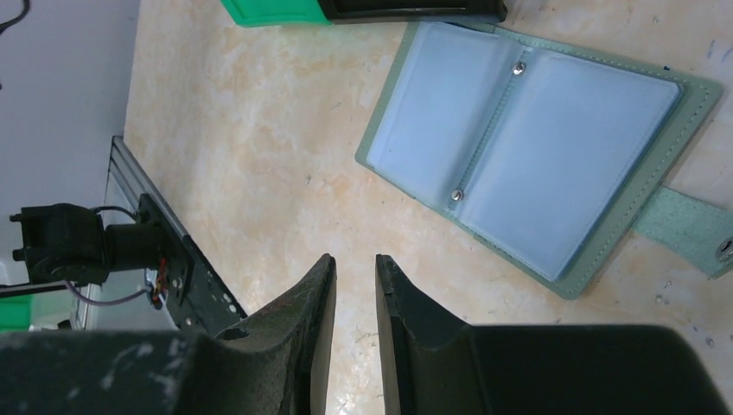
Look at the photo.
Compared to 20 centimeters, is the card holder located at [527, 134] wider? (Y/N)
N

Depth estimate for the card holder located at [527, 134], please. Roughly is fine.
The distance between the lens and the card holder located at [527, 134] is 19 centimeters.

